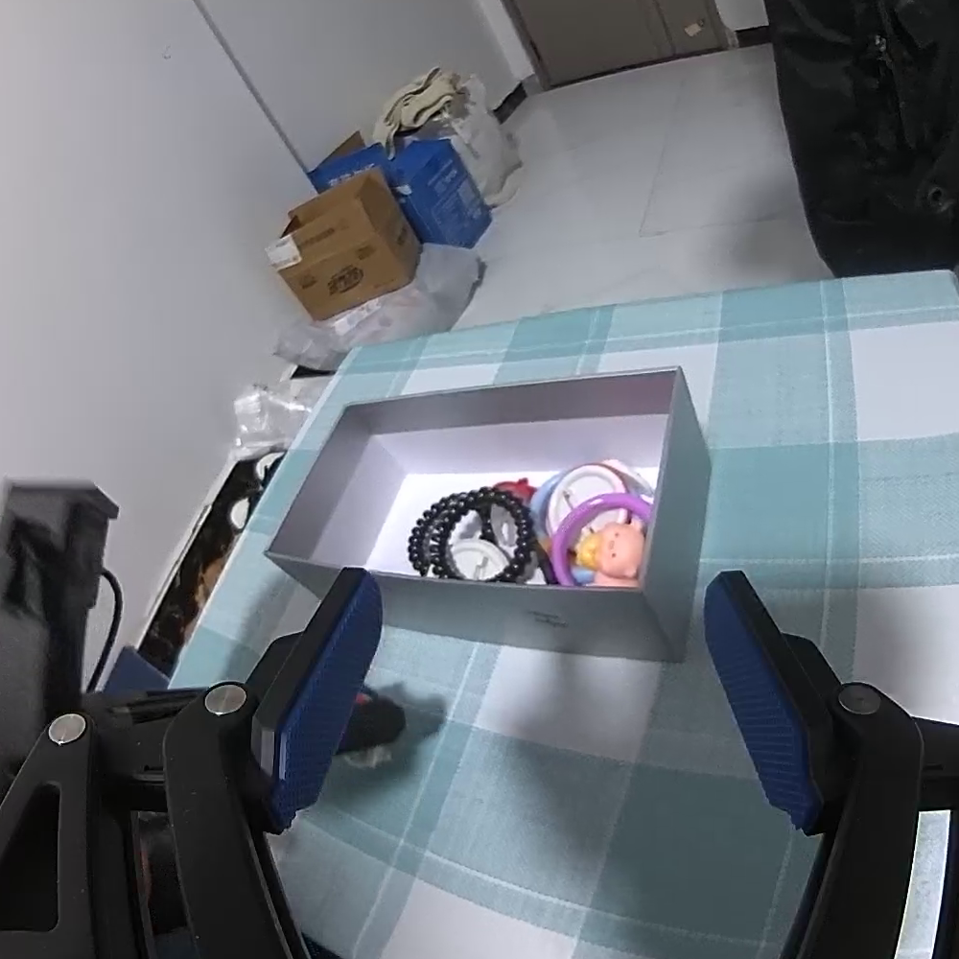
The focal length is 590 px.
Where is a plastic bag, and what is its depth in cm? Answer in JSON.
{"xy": [437, 295], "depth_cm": 120.6}
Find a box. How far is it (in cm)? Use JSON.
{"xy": [347, 248], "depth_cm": 112.6}
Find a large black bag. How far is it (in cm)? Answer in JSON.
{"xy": [879, 83], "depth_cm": 30.7}
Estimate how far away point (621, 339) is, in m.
0.352
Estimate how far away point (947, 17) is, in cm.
25.6
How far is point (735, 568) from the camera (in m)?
0.225
